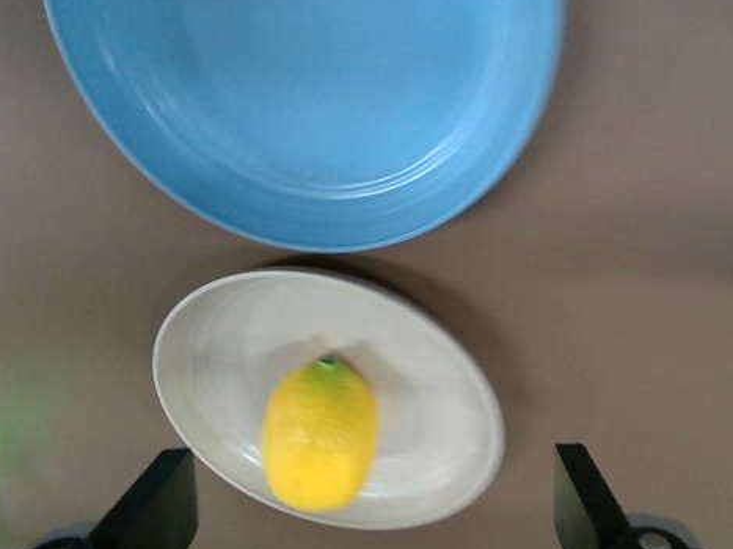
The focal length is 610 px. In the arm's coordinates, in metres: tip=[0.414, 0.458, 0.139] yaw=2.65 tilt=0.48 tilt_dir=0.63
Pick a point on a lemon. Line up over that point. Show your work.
Lemon: pixel (320, 422)
Where the gripper would land: (454, 211)
Gap right in the image ≈ -0.057 m
Gap up in the image ≈ -0.100 m
Image right, in the arm's axes = (cos(yaw), sin(yaw)) = (cos(2.65), sin(2.65)) = (-0.882, 0.472)
Image up, in the arm's axes = (-sin(yaw), cos(yaw)) = (-0.472, -0.882)
Move = gap right × image right + gap up × image up = -0.057 × (-0.882, 0.472) + (-0.100) × (-0.472, -0.882) = (0.097, 0.061) m
New position = tip + move = (0.414, 0.458) + (0.097, 0.061) = (0.511, 0.519) m
Distance to move = √(0.097² + 0.061²) = 0.115 m
Already lined up (within 0.02 m)? 0.115 ≥ 0.02, so no
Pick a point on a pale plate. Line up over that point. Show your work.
Pale plate: pixel (244, 331)
Where the gripper would land: (454, 211)
Gap right in the image ≈ -0.114 m
Gap up in the image ≈ -0.082 m
Image right, in the arm's axes = (cos(yaw), sin(yaw)) = (cos(2.65), sin(2.65)) = (-0.882, 0.472)
Image up, in the arm's axes = (-sin(yaw), cos(yaw)) = (-0.472, -0.882)
Move = gap right × image right + gap up × image up = -0.114 × (-0.882, 0.472) + (-0.082) × (-0.472, -0.882) = (0.139, 0.019) m
New position = tip + move = (0.414, 0.458) + (0.139, 0.019) = (0.553, 0.477) m
Distance to move = √(0.139² + 0.019²) = 0.140 m
Already lined up (within 0.02 m)? 0.140 ≥ 0.02, so no
